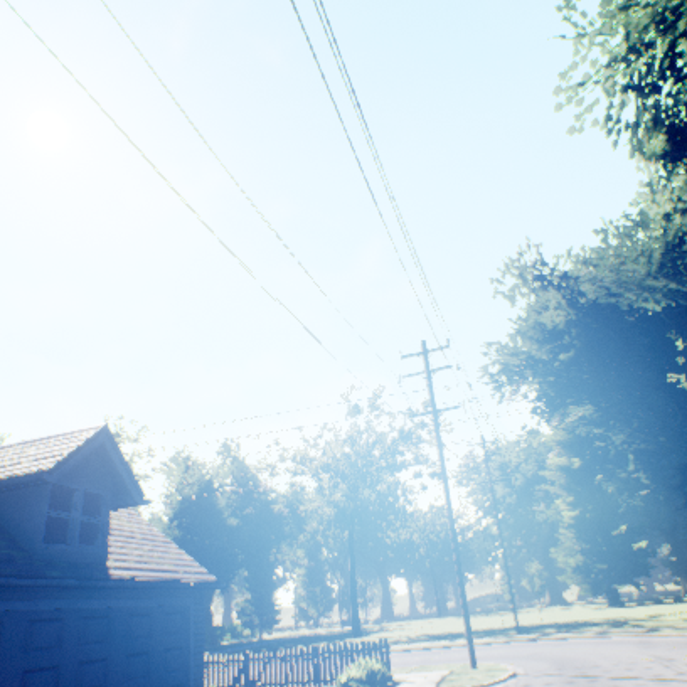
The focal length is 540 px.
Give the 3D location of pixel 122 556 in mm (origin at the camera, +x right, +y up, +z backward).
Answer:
(-5747, -5618, -13617)

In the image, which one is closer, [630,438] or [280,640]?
[630,438]

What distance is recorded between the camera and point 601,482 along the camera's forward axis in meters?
54.9

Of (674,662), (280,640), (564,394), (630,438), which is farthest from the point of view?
(280,640)

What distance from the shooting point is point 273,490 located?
256 ft

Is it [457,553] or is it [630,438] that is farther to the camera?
[630,438]

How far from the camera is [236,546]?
66824 millimetres

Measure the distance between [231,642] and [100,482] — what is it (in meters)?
64.8

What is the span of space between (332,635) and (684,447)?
139ft

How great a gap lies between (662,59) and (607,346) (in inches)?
1160

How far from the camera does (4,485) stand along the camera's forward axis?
11.1 meters

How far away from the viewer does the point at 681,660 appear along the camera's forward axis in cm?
1396

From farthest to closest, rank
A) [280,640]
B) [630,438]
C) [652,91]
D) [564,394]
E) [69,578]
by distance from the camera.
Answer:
[280,640], [630,438], [564,394], [652,91], [69,578]

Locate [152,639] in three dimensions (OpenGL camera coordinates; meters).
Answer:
(-4.90, -7.65, -13.17)

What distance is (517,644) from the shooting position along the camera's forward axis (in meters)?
23.9

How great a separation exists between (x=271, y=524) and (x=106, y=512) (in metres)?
64.0

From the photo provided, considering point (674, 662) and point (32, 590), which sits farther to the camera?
point (674, 662)

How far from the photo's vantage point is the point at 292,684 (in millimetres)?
16447

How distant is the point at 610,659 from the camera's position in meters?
15.7

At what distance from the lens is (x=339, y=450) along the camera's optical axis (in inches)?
1811

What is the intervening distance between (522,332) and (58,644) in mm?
45640

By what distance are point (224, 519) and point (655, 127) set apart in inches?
2480

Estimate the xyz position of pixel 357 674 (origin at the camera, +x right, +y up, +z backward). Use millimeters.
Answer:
(394, -9066, -13699)
